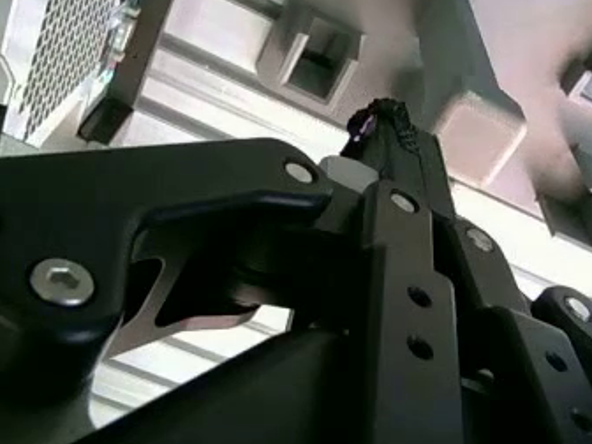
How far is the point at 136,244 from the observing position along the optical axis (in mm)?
92

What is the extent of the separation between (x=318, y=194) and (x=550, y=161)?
290mm

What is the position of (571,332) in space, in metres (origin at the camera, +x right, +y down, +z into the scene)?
(0.046, 0.018, 0.113)

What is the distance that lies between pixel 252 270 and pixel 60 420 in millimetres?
46

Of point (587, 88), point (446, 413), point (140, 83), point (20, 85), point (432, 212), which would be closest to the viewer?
point (446, 413)

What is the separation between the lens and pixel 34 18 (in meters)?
0.204

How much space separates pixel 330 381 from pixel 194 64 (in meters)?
0.307

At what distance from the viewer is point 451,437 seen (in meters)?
0.074

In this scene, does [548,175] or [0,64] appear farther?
[548,175]

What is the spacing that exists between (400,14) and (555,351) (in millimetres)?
270

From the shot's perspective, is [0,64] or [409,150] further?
[0,64]

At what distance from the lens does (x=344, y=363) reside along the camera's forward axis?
8.9 centimetres

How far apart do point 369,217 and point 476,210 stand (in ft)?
0.985

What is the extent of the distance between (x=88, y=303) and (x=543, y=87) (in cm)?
32.2

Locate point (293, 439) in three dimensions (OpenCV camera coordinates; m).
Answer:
(0.000, 0.023, 0.075)

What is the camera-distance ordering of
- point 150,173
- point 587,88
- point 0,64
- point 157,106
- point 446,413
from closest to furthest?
point 446,413, point 150,173, point 0,64, point 587,88, point 157,106

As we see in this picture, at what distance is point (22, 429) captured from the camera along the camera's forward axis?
75 mm

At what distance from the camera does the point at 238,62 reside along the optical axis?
36.6 centimetres

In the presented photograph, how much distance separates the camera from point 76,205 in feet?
0.294

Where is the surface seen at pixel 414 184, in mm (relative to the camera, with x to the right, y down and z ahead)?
(25, -8, 143)

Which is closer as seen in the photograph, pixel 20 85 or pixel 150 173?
pixel 150 173

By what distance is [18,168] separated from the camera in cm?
9.2

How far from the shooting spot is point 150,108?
0.386m
